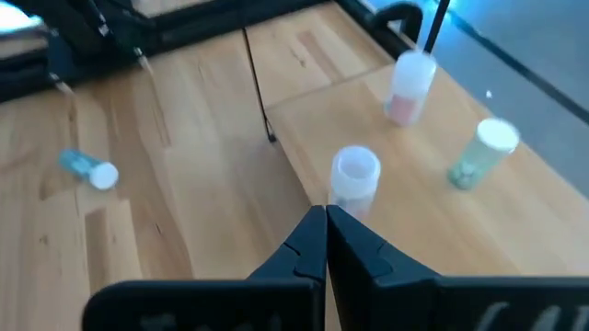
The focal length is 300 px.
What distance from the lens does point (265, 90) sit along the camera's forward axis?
38.5cm

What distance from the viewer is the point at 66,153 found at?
1.056ft

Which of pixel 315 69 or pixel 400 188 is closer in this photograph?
pixel 400 188

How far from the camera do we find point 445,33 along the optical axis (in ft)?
6.001

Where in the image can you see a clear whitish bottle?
(353,177)

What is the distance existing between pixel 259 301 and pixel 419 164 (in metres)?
0.253

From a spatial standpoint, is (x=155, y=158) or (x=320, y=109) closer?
(x=320, y=109)

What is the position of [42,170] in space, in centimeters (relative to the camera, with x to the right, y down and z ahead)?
(-29.0, 0.5, 33.1)

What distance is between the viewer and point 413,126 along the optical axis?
284mm

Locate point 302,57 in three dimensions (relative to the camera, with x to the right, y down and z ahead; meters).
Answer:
(0.003, -0.152, 0.418)

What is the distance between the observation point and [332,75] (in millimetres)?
396

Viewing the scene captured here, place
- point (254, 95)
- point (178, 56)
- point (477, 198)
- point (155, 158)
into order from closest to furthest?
point (477, 198) < point (155, 158) < point (254, 95) < point (178, 56)

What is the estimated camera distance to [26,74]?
38.9 centimetres

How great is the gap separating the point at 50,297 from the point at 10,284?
0.042 metres

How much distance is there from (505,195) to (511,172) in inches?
0.98

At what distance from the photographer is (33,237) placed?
289mm

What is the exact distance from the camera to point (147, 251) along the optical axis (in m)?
0.277

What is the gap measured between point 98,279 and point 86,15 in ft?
1.034
